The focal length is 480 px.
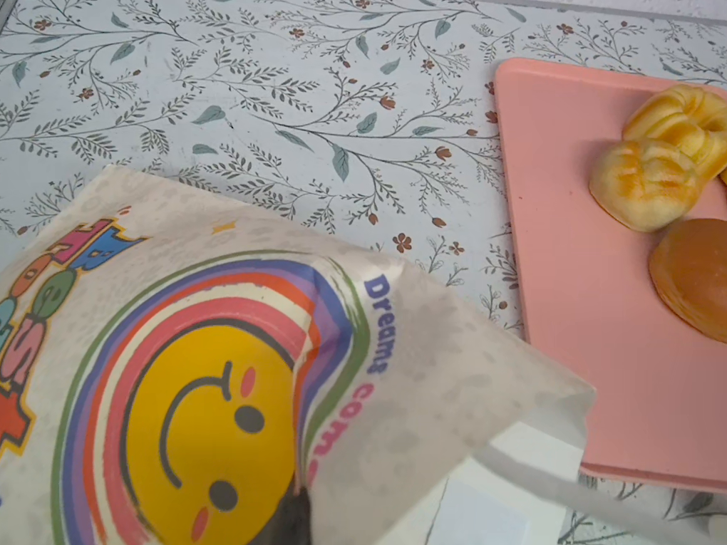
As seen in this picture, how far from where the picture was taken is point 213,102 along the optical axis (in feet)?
1.43

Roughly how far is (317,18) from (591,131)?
305 mm

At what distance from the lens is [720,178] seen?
0.50m

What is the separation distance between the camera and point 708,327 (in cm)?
40.4

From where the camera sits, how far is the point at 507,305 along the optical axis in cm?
39.8

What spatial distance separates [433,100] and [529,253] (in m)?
0.17

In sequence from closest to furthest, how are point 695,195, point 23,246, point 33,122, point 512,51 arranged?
1. point 23,246
2. point 33,122
3. point 695,195
4. point 512,51

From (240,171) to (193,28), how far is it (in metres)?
0.18

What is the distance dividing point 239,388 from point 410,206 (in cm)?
32.4

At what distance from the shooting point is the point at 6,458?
0.14 meters

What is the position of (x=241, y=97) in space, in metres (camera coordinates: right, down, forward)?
(-0.119, -0.158, 0.444)

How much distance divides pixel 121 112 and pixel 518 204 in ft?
1.20

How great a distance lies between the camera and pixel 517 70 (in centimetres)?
51.7

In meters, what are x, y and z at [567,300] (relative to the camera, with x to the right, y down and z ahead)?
(0.160, 0.019, 0.407)

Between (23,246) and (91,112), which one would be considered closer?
(23,246)

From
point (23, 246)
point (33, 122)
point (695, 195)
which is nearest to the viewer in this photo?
point (23, 246)

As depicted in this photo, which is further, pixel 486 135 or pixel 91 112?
pixel 486 135

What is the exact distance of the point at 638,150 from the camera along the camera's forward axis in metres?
0.44

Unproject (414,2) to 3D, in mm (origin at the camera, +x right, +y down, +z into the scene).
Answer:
(56, -295, 553)

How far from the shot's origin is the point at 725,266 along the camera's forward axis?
394 mm

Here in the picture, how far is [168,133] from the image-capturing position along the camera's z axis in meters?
0.41

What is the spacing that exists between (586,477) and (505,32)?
17.21 inches
